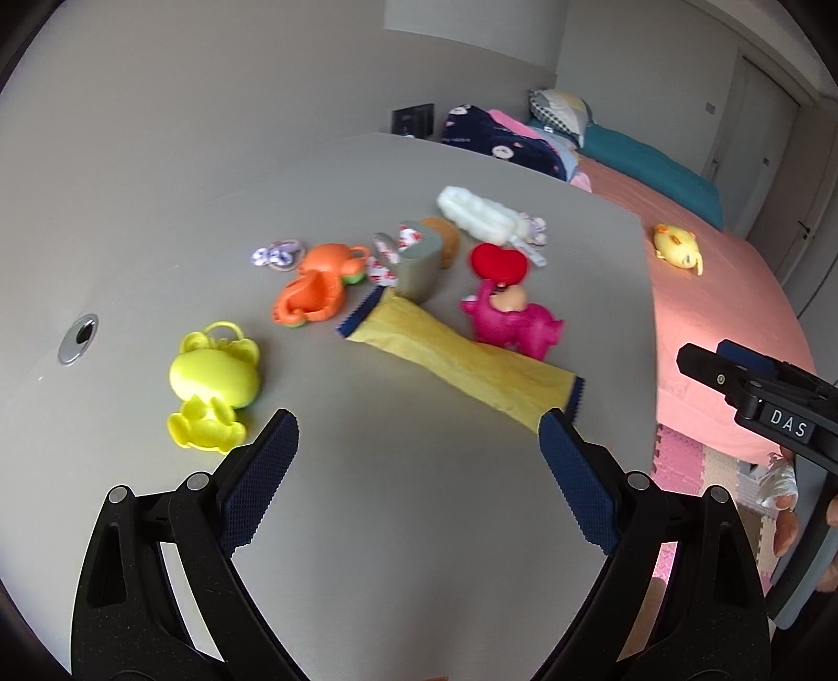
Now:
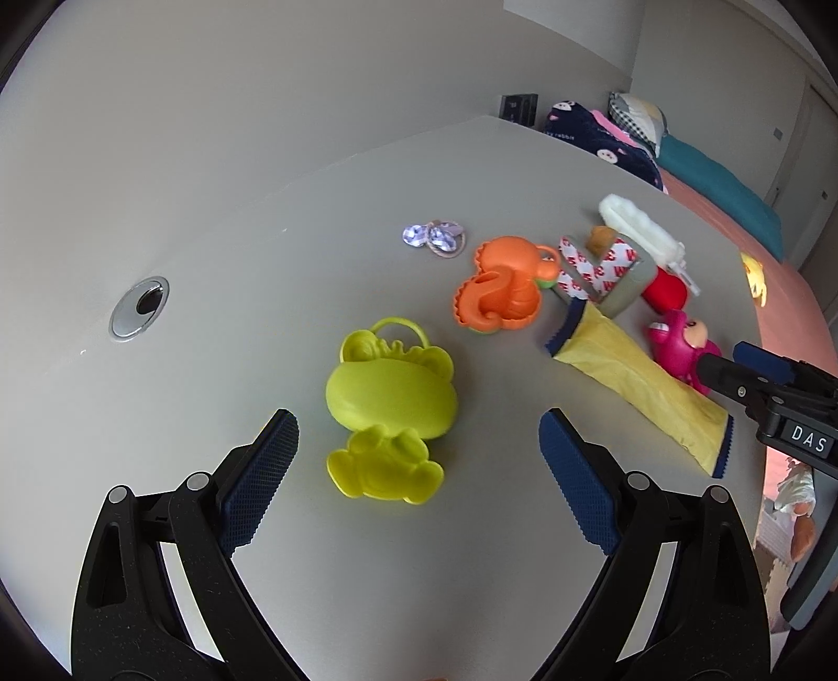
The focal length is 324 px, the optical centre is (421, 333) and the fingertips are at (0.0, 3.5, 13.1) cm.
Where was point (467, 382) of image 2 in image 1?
[277, 366]
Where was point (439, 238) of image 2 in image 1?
[276, 256]
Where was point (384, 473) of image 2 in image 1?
[204, 431]
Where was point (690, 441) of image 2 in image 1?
[506, 405]
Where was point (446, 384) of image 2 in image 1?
[250, 367]
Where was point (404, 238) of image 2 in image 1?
[252, 260]
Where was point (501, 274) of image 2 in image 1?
[307, 276]
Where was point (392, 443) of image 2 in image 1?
[209, 409]
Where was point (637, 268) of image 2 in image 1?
[414, 248]
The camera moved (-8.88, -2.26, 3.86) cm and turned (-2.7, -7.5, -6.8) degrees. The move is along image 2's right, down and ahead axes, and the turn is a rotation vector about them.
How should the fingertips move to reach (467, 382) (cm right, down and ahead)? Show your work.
In image 1: (277, 366)
Lens distortion: too large to triangulate
Depth by eye ≈ 16.2 cm
Right of the camera = (x − centre x) × depth ÷ focal length = (467 − 421) × 16.2 ÷ 324 = 2.3 cm
Down from the camera = (y − centre y) × depth ÷ focal length = (382 − 333) × 16.2 ÷ 324 = 2.4 cm
Offset = (right, down, depth) − fingertips = (2.3, 2.4, 16.2) − (0.0, 3.5, 13.1) = (2.3, -1.1, 3.1) cm
Would closing now pinch that exact spot? no
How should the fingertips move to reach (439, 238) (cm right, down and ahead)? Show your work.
In image 1: (276, 256)
Lens distortion: too large to triangulate
Depth by eye ≈ 20.6 cm
Right of the camera ≈ 1.2 cm
Down from the camera ≈ -6.2 cm
Offset = (right, down, depth) − fingertips = (1.2, -6.2, 20.6) − (0.0, 3.5, 13.1) = (1.2, -9.7, 7.5) cm
Would closing now pinch that exact spot? no
